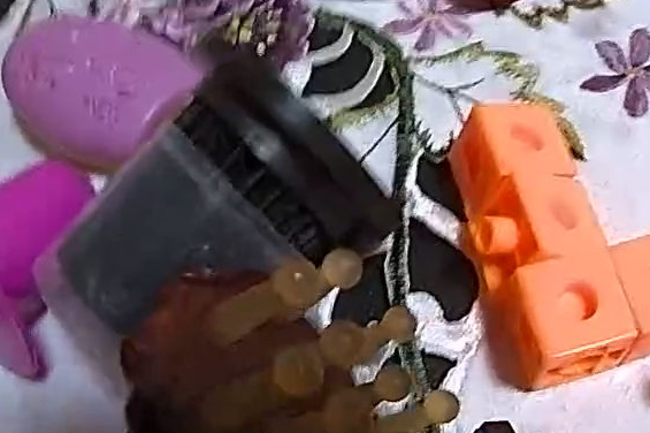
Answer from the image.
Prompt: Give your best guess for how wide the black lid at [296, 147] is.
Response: 1.3 centimetres

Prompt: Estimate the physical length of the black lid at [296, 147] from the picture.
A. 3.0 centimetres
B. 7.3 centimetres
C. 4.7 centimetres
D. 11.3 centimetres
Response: C.

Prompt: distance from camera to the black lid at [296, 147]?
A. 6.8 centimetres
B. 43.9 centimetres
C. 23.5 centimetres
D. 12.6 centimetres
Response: D.

